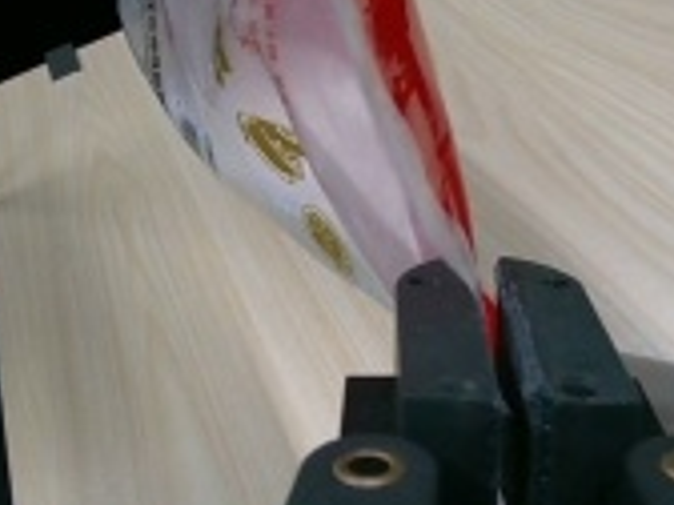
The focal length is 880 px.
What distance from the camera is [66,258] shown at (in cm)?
43.2

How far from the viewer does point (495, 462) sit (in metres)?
0.078

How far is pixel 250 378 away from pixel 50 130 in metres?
0.272

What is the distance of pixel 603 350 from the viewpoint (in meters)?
0.086

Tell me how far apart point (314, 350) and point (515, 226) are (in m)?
0.096

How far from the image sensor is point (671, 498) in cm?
6.5

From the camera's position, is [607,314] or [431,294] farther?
[607,314]

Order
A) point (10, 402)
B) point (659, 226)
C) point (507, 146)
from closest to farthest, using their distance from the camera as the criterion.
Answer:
point (659, 226)
point (10, 402)
point (507, 146)

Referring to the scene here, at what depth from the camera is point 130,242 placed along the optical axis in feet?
1.396

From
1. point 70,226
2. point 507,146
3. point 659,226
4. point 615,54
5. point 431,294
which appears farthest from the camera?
point 70,226

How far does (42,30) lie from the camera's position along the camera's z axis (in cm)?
124.7

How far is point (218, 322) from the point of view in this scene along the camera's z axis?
0.365 meters

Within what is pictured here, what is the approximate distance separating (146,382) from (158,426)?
25 mm

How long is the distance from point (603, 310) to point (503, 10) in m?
0.239

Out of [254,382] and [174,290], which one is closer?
[254,382]

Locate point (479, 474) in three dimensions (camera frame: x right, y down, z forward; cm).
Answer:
(1.3, 2.0, 7.8)

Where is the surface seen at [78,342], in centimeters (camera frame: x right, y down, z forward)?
(-11.0, 3.9, 38.2)

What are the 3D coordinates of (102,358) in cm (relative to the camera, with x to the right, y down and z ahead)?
(-9.7, 4.4, 37.0)

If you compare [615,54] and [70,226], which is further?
[70,226]

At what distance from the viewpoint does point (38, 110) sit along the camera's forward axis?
0.564 meters

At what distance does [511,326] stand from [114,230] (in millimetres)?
366

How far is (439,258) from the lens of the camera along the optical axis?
13.0cm

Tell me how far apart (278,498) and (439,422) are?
225 mm
